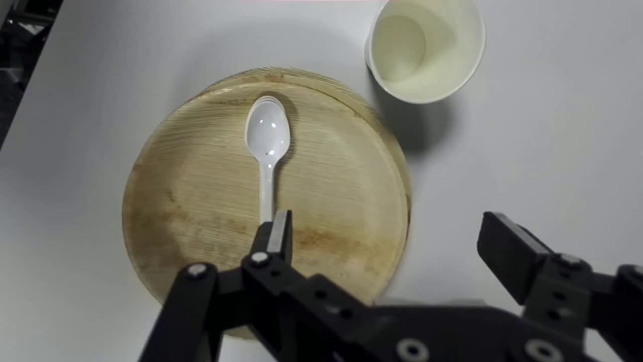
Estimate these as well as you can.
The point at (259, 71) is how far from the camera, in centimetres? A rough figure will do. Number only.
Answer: 29
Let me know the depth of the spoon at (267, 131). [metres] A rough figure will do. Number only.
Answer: 0.29
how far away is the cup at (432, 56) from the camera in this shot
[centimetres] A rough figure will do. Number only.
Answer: 30
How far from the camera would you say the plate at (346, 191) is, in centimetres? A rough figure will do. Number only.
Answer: 33
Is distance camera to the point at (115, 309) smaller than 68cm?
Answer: yes
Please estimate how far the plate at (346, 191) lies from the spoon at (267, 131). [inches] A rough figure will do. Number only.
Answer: 4
